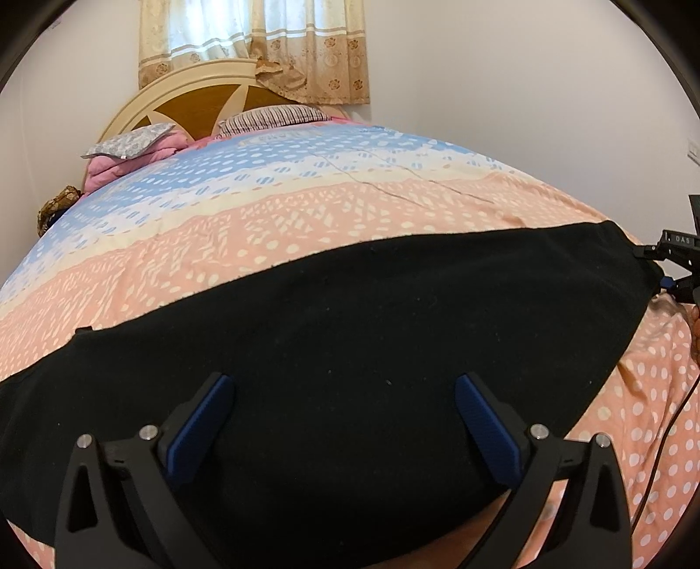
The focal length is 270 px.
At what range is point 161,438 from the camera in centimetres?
6.0

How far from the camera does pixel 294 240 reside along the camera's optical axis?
205 mm

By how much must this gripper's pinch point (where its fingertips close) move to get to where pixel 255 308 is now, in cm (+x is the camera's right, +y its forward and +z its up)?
(-4.4, 0.1, 3.0)

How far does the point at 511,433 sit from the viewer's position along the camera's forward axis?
2.46 inches

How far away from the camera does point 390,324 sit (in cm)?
12.5

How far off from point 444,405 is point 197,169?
0.733m

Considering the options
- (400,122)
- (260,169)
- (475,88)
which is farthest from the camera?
(400,122)

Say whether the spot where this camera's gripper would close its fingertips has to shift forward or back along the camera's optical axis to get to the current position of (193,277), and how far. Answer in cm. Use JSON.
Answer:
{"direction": "forward", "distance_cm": 5.1}

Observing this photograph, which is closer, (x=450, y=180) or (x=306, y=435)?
(x=306, y=435)

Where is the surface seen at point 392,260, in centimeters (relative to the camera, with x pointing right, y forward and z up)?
(3.0, 15.5, 2.3)

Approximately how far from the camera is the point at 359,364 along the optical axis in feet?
0.363

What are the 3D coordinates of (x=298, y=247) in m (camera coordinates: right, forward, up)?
(-0.033, 0.195, 0.037)

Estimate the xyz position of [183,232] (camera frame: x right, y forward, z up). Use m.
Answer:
(-0.188, 0.271, 0.079)

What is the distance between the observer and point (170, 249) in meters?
0.241

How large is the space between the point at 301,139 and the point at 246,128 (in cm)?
68.3

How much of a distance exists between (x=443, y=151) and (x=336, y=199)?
0.439 metres

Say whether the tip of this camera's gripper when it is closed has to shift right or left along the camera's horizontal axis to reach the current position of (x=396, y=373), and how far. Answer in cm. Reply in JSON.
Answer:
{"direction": "right", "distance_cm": 2.3}

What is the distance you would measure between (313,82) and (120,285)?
5.649ft

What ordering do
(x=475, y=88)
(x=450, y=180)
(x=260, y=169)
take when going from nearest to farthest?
(x=450, y=180), (x=260, y=169), (x=475, y=88)

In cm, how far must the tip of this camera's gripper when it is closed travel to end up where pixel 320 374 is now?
2.5

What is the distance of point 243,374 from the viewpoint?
0.354 feet

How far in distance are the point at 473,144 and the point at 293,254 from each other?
68.64 inches

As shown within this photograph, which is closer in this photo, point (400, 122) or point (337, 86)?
point (337, 86)

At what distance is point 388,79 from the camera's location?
144.8cm

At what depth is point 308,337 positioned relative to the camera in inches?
4.71

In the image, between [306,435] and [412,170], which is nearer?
[306,435]

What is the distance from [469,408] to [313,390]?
0.062m
